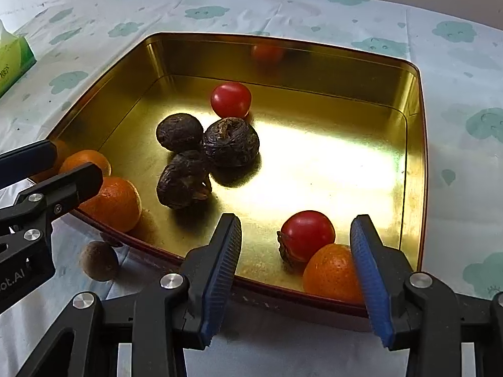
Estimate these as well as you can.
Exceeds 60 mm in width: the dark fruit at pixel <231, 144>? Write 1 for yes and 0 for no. 0
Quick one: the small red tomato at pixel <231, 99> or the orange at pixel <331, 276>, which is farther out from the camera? the small red tomato
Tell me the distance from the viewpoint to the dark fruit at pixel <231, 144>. 195 mm
